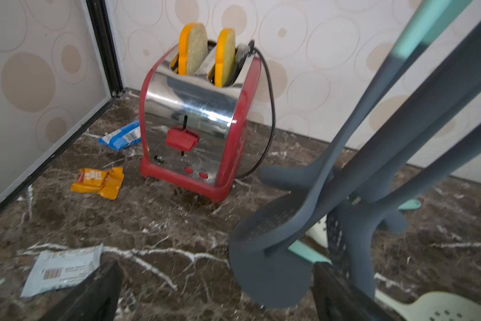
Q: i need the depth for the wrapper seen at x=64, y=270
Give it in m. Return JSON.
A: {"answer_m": 0.273}
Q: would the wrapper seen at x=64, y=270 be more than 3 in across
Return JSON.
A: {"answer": false}
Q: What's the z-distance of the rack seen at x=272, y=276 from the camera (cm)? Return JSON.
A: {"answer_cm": 31.3}
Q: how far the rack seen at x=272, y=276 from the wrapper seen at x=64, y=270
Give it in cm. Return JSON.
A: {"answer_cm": 29.9}
